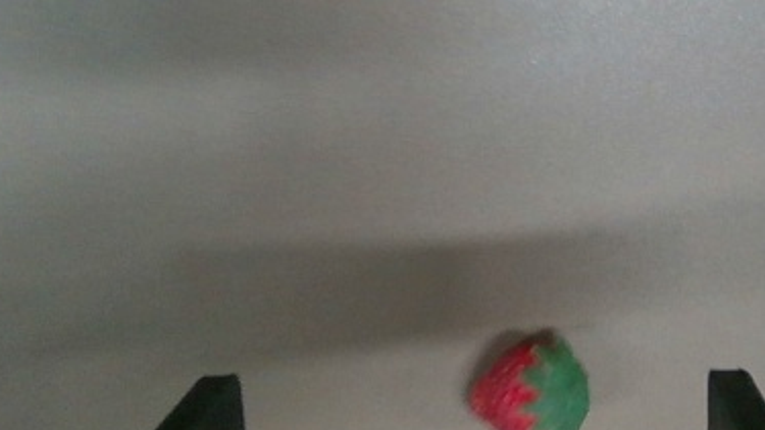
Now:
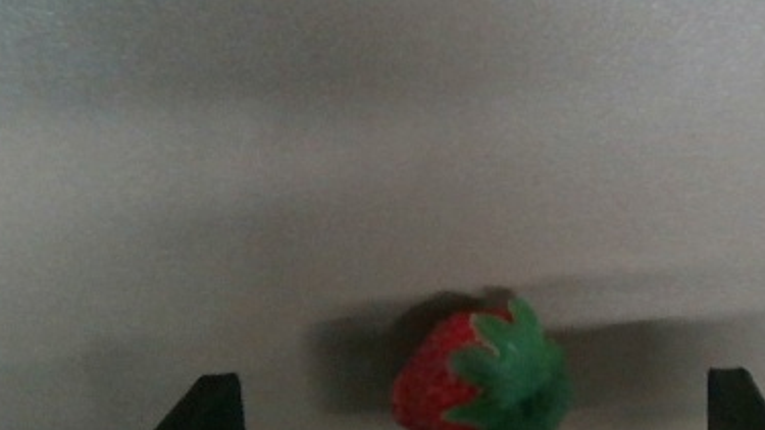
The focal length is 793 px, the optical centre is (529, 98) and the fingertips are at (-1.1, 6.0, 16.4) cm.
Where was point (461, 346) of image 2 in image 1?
[524, 369]
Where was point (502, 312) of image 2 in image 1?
[548, 345]
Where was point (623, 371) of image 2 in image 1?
[636, 366]
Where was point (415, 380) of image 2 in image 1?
[491, 388]
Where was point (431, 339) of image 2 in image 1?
[502, 365]
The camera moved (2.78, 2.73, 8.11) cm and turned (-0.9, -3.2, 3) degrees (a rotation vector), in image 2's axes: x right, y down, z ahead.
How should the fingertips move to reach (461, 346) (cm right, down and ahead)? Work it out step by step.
In image 1: (524, 369)
Lens distortion: small
Corrected for the turn = (524, 369) rotated by (0.9, 3.2, -3) degrees = (582, 354)
Parallax in x = 582 - 461 = 121 px
Pixels from centre = 582 - 529 = 53 px
Depth = (focal length · move right - pixels from centre · move ahead) / parallax = (793 · 2.78 - 53 · 8.11) / 121 = (2204.54 - 429.83) / 121 = 1774.71 / 121 = 14.7 cm
Right of the camera = (x - centre x) · depth / focal length = (461 - 529) · 14.7 / 793 = -1.3 cm
Down from the camera = (y - centre y) · depth / focal length = (346 - 98) · 14.7 / 793 = 4.6 cm
Offset = (right, down, depth) - fingertips = (-1.3, 4.6, 14.7) - (-1.1, 6.0, 16.4) = (-0.2, -1.4, -1.7) cm
Between the fingers? maybe
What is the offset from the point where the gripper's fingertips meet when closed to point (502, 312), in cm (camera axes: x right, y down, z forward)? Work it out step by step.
In image 1: (548, 345)
Lens distortion: small
Corrected for the turn = (548, 345) rotated by (0.9, 3.2, -3) degrees = (605, 330)
Parallax in x = 605 - 502 = 103 px
Pixels from centre = 605 - 529 = 76 px
Depth = (focal length · move right - pixels from centre · move ahead) / parallax = (793 · 2.78 - 76 · 8.11) / 103 = (2204.54 - 616.36) / 103 = 1588.18 / 103 = 15.4 cm
Right of the camera = (x - centre x) · depth / focal length = (502 - 529) · 15.4 / 793 = -0.5 cm
Down from the camera = (y - centre y) · depth / focal length = (312 - 98) · 15.4 / 793 = 4.2 cm
Offset = (right, down, depth) - fingertips = (-0.5, 4.2, 15.4) - (-1.1, 6.0, 16.4) = (0.6, -1.8, -1.0) cm
Between the fingers? no
